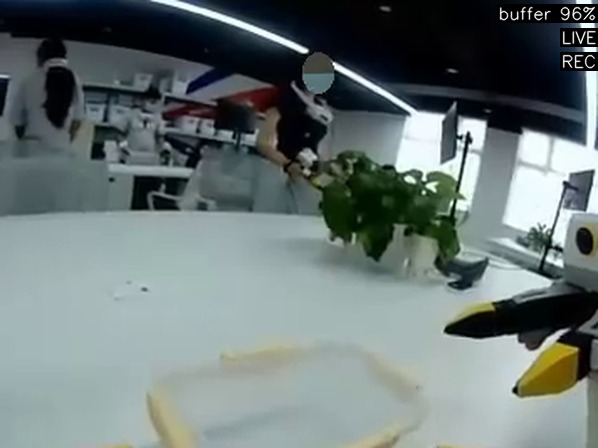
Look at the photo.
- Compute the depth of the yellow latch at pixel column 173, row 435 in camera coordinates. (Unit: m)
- Approximately 0.147 m
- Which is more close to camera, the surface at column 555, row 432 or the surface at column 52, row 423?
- The surface at column 52, row 423
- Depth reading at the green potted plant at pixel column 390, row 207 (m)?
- Approximately 0.772 m
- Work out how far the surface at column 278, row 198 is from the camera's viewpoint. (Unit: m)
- Approximately 1.678 m
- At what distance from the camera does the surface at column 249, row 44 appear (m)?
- Approximately 4.989 m
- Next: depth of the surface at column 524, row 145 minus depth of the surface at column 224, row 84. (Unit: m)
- Approximately -0.762 m
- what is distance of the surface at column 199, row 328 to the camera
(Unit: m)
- Approximately 0.402 m
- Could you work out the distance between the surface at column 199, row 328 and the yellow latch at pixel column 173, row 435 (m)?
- Approximately 0.262 m
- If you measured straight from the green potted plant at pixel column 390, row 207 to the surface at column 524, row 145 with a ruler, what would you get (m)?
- Approximately 5.445 m
